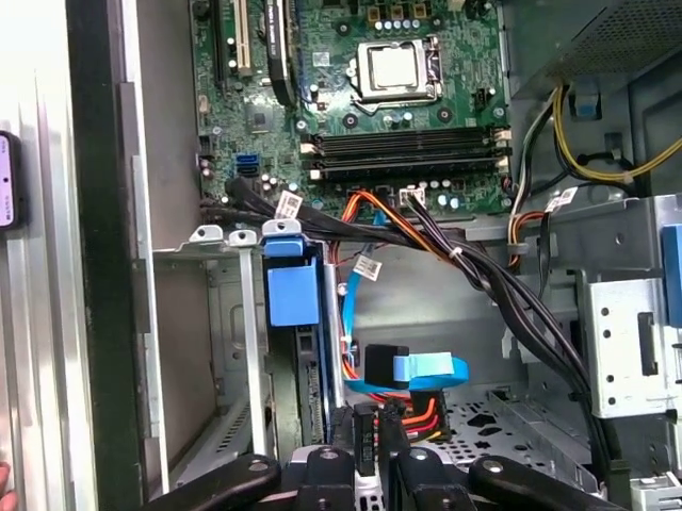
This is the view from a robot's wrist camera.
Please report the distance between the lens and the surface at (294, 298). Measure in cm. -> approximately 19.0cm
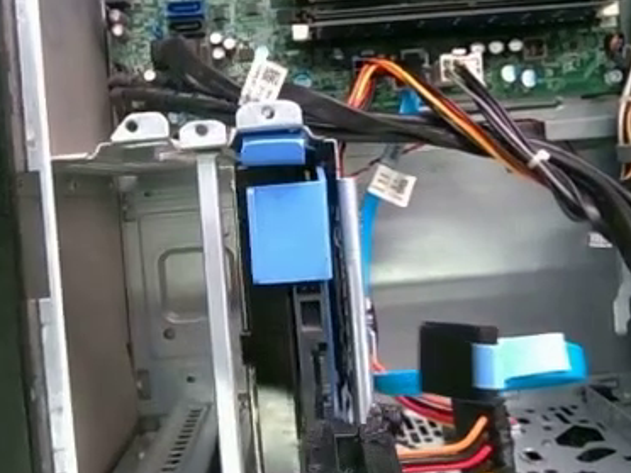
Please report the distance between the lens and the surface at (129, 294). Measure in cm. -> approximately 33.1cm
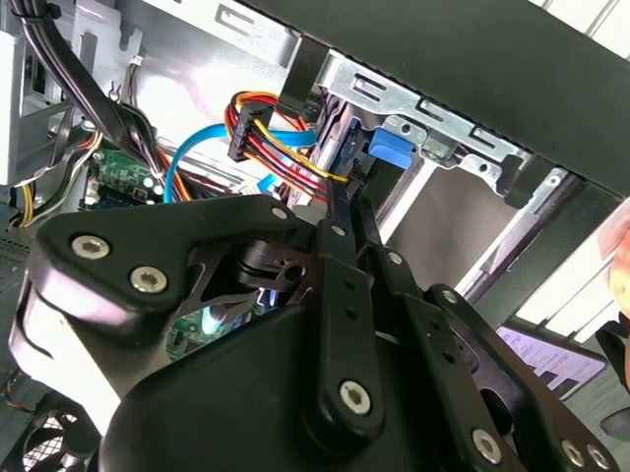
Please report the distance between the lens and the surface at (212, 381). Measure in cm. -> approximately 6.4cm
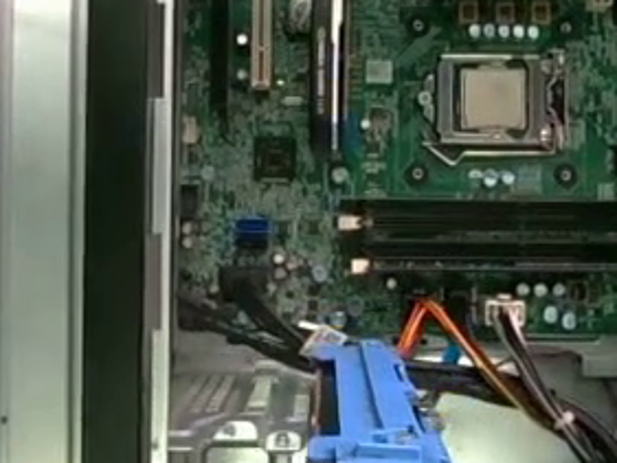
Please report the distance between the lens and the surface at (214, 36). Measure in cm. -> approximately 43.4cm
